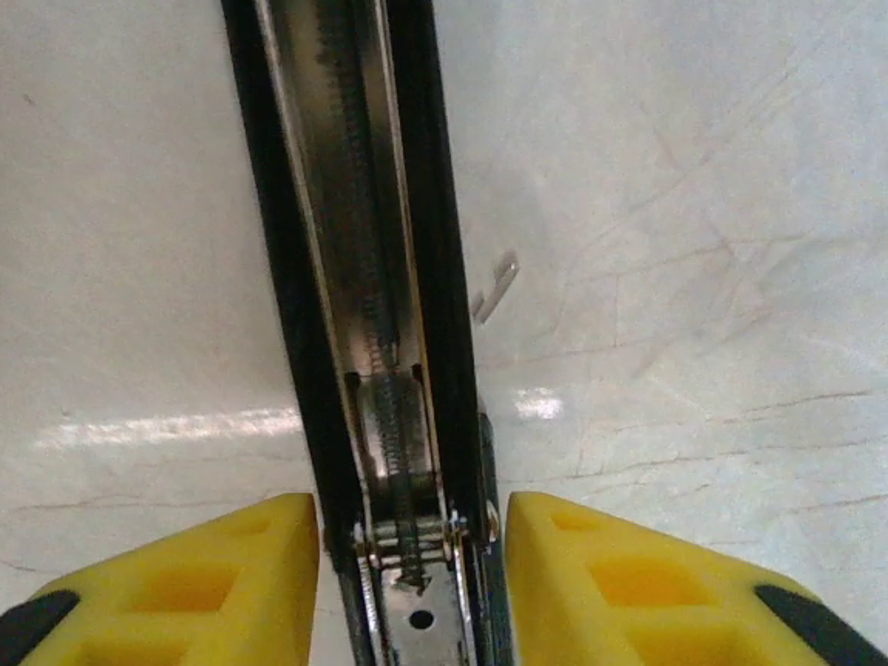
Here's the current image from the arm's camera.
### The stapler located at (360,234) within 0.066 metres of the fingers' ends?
Yes.

